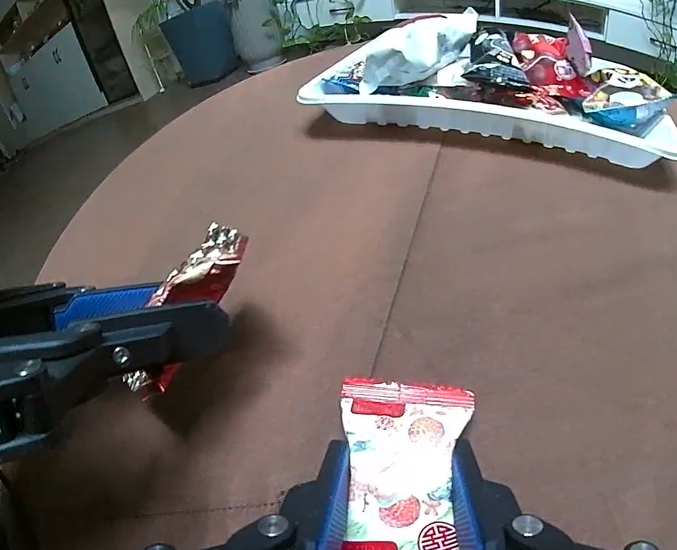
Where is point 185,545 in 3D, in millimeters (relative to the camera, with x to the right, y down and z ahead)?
(-63, 96, 115)

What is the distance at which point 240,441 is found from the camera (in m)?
0.141

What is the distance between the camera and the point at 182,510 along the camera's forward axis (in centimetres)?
12.5

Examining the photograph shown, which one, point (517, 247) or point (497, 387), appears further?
point (517, 247)

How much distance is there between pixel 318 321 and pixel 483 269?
0.079 meters

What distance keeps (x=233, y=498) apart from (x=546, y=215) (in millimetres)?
201

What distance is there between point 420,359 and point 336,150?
0.175 meters

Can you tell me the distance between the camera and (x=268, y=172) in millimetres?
268

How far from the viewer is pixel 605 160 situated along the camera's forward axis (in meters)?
0.221

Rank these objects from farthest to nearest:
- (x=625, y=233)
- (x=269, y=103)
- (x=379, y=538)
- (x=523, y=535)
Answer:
(x=269, y=103) → (x=625, y=233) → (x=379, y=538) → (x=523, y=535)

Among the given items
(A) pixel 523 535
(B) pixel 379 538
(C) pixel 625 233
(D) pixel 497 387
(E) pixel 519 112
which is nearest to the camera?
(A) pixel 523 535

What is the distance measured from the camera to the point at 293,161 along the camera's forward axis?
10.69 inches

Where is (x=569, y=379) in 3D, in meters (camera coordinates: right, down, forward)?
(0.088, 0.038, 0.128)

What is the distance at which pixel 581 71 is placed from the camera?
23.1cm

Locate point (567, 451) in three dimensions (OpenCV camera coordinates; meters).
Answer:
(0.079, 0.060, 0.110)

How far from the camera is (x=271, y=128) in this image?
0.321 metres

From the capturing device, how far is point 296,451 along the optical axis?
0.133 meters

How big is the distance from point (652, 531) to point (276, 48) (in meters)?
2.306

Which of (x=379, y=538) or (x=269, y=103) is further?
(x=269, y=103)

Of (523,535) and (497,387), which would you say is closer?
(523,535)

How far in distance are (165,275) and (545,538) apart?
8.78 inches

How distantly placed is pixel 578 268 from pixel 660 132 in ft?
0.512

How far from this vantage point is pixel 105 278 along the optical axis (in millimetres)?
240
